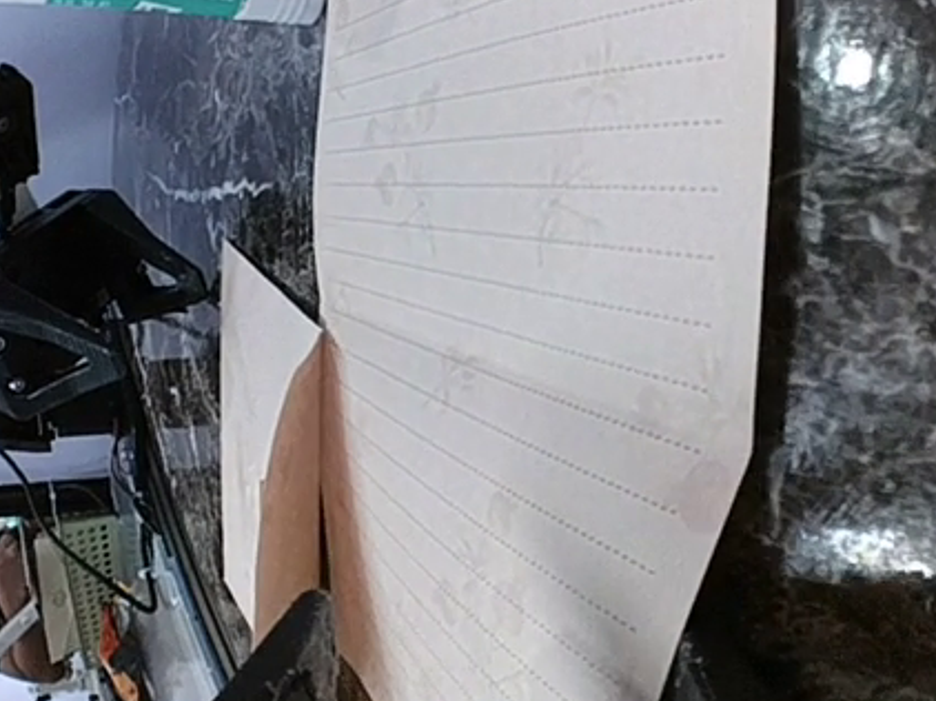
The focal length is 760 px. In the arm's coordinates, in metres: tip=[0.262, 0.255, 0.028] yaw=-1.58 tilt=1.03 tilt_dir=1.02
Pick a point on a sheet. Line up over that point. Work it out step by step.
Sheet: at (548, 103)
Where the gripper would land: (604, 587)
Offset right in the picture ≈ -0.014 m
Offset up in the picture ≈ 0.074 m
Picture right, in the arm's axes = (cos(yaw), sin(yaw)) = (cos(-1.58), sin(-1.58)) = (-0.009, -1.000)
Picture up, in the arm's axes = (-sin(yaw), cos(yaw)) = (1.000, -0.009)
Move = offset right · picture right + offset up · picture up = -0.014 · (-0.009, -1.000) + 0.074 · (1.000, -0.009) = (0.074, 0.013) m
New position = tip + move = (0.262, 0.255) + (0.074, 0.013) = (0.336, 0.268) m
Distance to move = √(0.074² + 0.013²) = 0.075 m
Lined up before the move (within 0.02 m)? 0.075 ≥ 0.02, so no
